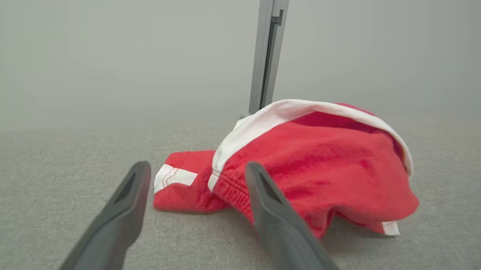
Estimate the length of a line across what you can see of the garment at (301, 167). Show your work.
Actual size ≈ 21.2 cm
Endpoints: (170, 155), (408, 177)
Size in the image = √((408 - 170)² + (177 - 155)²) = 239 px
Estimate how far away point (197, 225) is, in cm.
21.6
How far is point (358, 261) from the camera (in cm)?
18.6
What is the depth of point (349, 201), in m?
0.150
